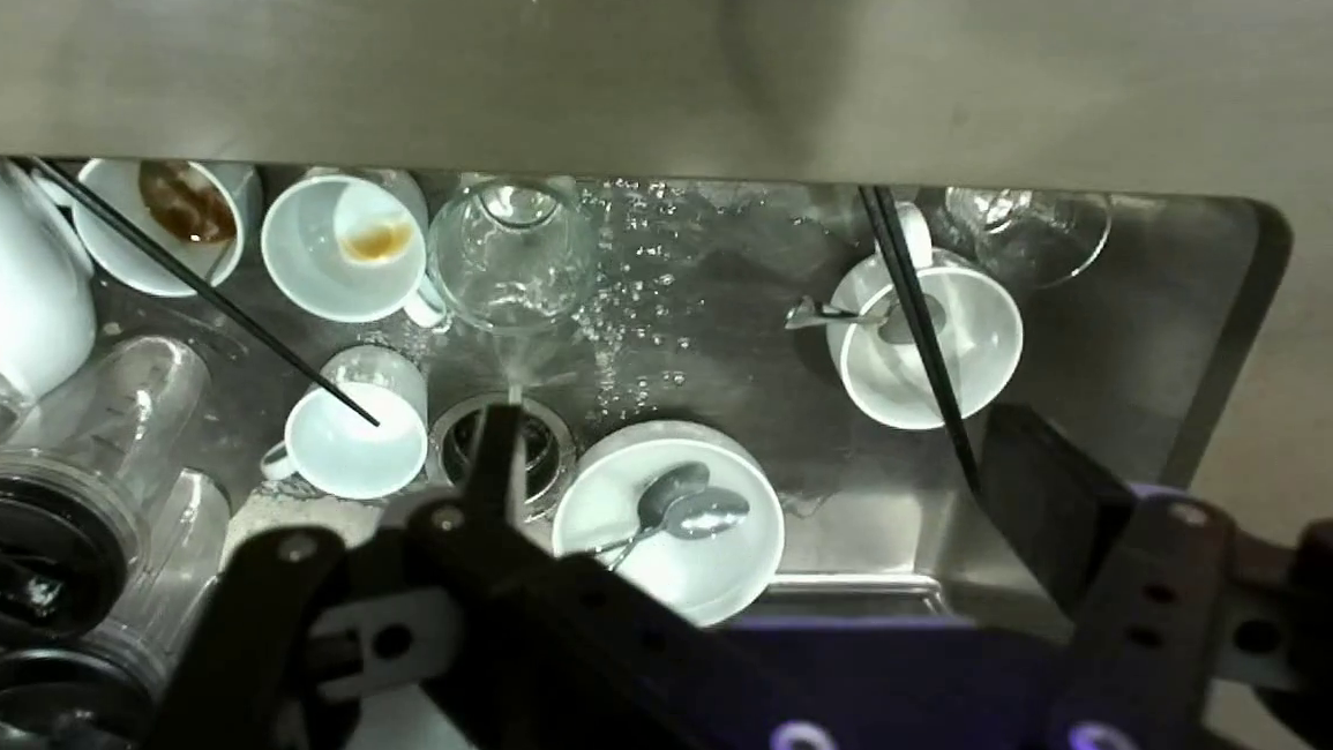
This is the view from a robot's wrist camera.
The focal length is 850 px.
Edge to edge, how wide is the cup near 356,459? I'd estimate 86 mm.
